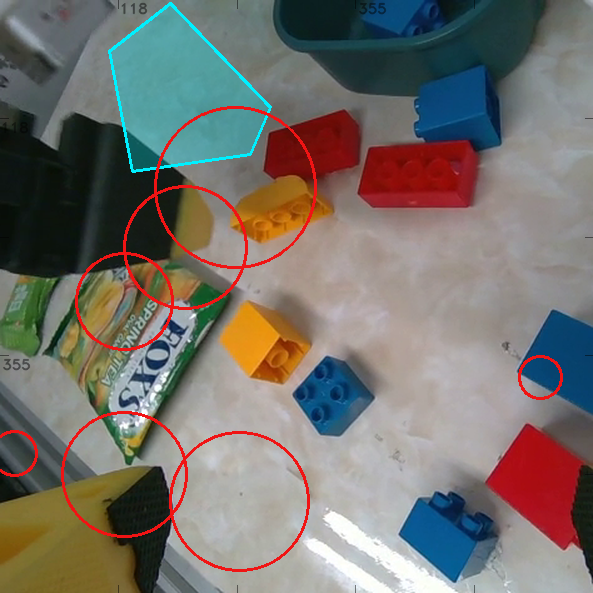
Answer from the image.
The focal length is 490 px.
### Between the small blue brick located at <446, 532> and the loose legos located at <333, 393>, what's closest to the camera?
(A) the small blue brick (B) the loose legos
(A)

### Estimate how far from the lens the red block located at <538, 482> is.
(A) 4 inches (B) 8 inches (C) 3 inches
(B)

